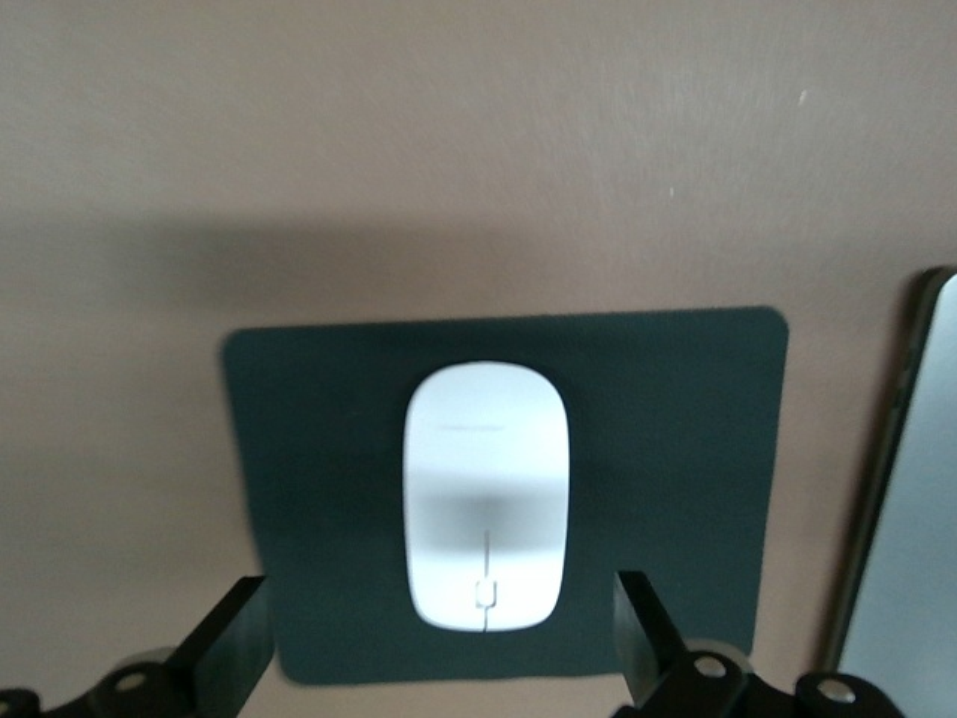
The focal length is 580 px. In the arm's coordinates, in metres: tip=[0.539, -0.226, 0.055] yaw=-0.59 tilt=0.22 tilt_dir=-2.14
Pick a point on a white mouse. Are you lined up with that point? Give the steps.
White mouse: pixel (485, 495)
Where the gripper would land: (454, 494)
Error right in the picture ≈ 0.011 m
Error up in the picture ≈ -0.001 m
Picture right, in the arm's axes = (cos(yaw), sin(yaw)) = (cos(-0.59), sin(-0.59)) = (0.831, -0.556)
Picture up, in the arm's axes = (-sin(yaw), cos(yaw)) = (0.556, 0.831)
Move = error right * picture right + error up * picture up = 0.011 * (0.831, -0.556) + (-0.001) * (0.556, 0.831) = (0.009, -0.007) m
Goal = tip + move = (0.539, -0.226) + (0.009, -0.007) = (0.548, -0.233) m
Length of the move = sqrt(0.009^2 + (-0.007)^2) = 0.011 m
Lined up (within 0.02 m)? 0.011 < 0.02, so yes
